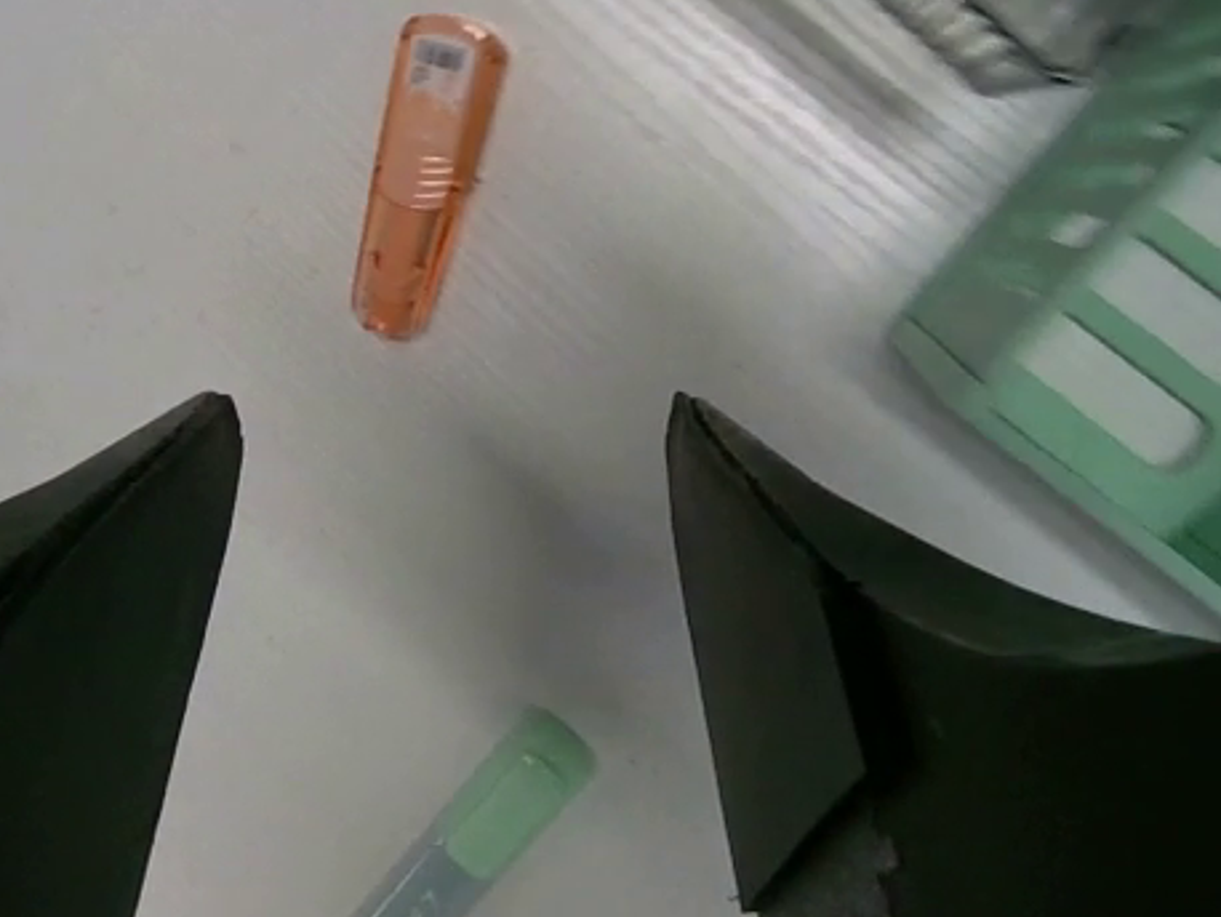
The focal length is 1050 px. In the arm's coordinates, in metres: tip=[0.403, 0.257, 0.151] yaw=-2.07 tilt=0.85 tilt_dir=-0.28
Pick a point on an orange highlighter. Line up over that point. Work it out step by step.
Orange highlighter: at (451, 62)
Going straight down, the gripper lands at: (591, 339)
Offset right in the picture ≈ -0.034 m
Offset up in the picture ≈ 0.070 m
Picture right, in the arm's axes = (cos(yaw), sin(yaw)) = (cos(-2.07), sin(-2.07)) = (-0.479, -0.878)
Picture up, in the arm's axes = (-sin(yaw), cos(yaw)) = (0.878, -0.479)
Move = offset right × picture right + offset up × picture up = -0.034 × (-0.479, -0.878) + 0.070 × (0.878, -0.479) = (0.078, -0.004) m
Goal = tip + move = (0.403, 0.257) + (0.078, -0.004) = (0.481, 0.253) m
Distance to move = √(0.078² + (-0.004)²) = 0.078 m
Lined up before the move (within 0.02 m)? 0.078 ≥ 0.02, so no
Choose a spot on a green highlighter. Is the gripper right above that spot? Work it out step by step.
Green highlighter: at (523, 785)
Going straight down, the gripper lands at: (591, 339)
Offset right in the picture ≈ -0.014 m
Offset up in the picture ≈ -0.122 m
Picture right, in the arm's axes = (cos(yaw), sin(yaw)) = (cos(-2.07), sin(-2.07)) = (-0.479, -0.878)
Picture up, in the arm's axes = (-sin(yaw), cos(yaw)) = (0.878, -0.479)
Move = offset right × picture right + offset up × picture up = -0.014 × (-0.479, -0.878) + (-0.122) × (0.878, -0.479) = (-0.100, 0.071) m
Goal = tip + move = (0.403, 0.257) + (-0.100, 0.071) = (0.303, 0.328) m
Distance to move = √((-0.100)² + 0.071²) = 0.123 m
Lined up (within 0.02 m)? 0.123 ≥ 0.02, so no
